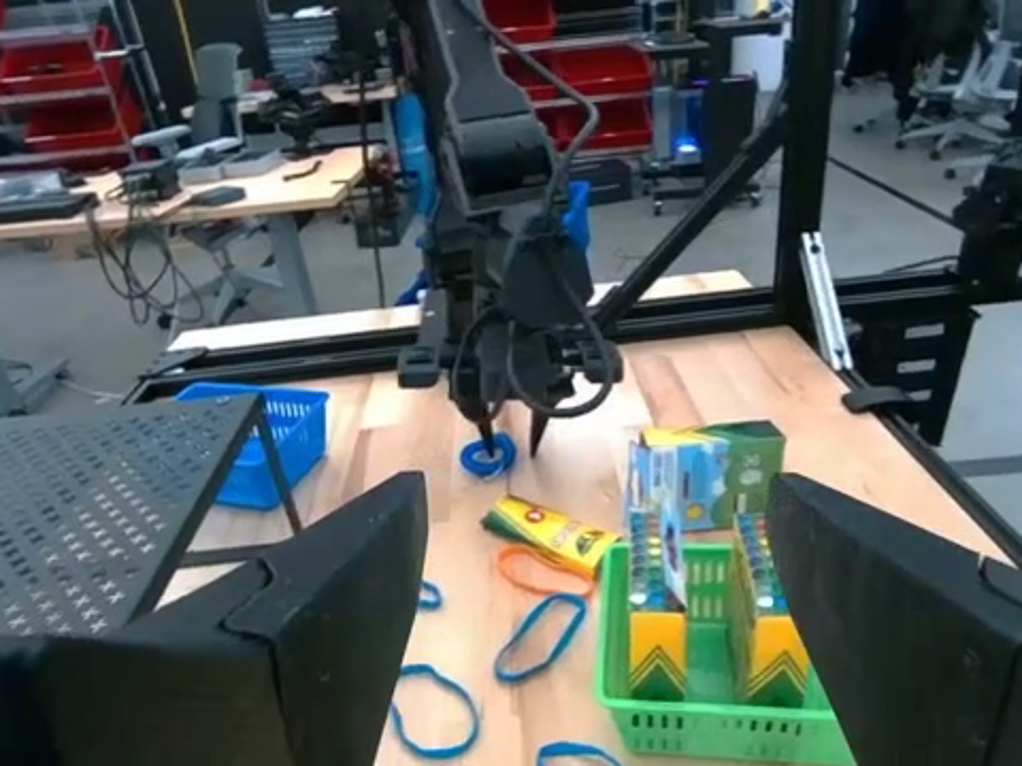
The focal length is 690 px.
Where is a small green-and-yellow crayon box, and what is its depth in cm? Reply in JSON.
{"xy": [769, 652], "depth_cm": 32.5}
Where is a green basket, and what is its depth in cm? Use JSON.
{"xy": [701, 726], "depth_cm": 33.5}
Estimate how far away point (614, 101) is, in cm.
411.5
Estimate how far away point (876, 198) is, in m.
3.729
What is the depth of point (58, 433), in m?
0.424
